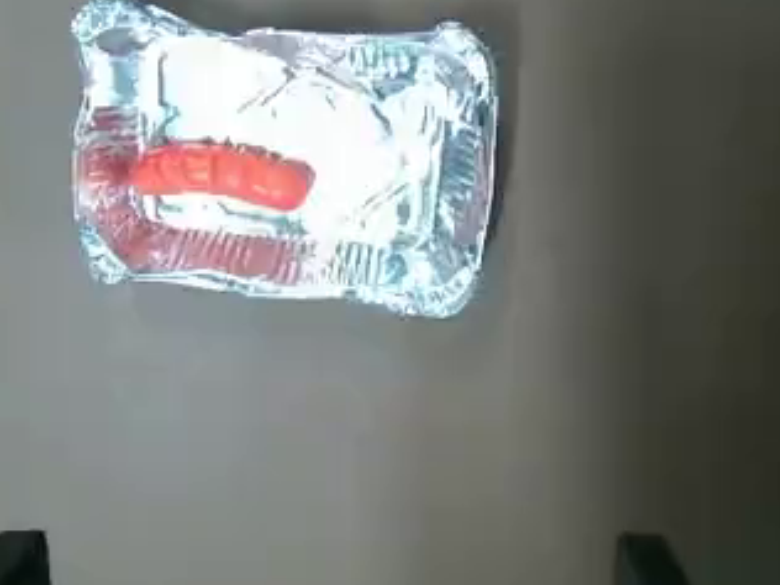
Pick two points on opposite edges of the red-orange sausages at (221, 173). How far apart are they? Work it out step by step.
Physical size ≈ 10.0 cm
Edges: (133, 162), (309, 185)
Size in the image = √((309 - 133)² + (185 - 162)²) = 177 px
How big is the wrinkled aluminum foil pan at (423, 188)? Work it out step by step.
Physical size ≈ 22.6 cm
Edges: (75, 141), (493, 174)
Size in the image = √((493 - 75)² + (174 - 141)²) = 419 px
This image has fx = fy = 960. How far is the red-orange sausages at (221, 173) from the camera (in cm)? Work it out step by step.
Distance from the camera = focal length · physical size / size in the image = 960 · 10.0 / 177 = 54.2 cm
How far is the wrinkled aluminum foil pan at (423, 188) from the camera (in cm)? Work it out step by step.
Distance from the camera = focal length · physical size / size in the image = 960 · 22.6 / 419 = 51.8 cm
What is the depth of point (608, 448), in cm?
59.4
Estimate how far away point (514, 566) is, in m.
0.61
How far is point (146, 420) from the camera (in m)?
0.60
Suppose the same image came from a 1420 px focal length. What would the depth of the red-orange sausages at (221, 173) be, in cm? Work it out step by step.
Distance from the camera = focal length · physical size / size in the image = 1420 · 10.0 / 177 = 80.2 cm
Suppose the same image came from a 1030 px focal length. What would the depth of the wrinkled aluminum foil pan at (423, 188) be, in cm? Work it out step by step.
Distance from the camera = focal length · physical size / size in the image = 1030 · 22.6 / 419 = 55.6 cm
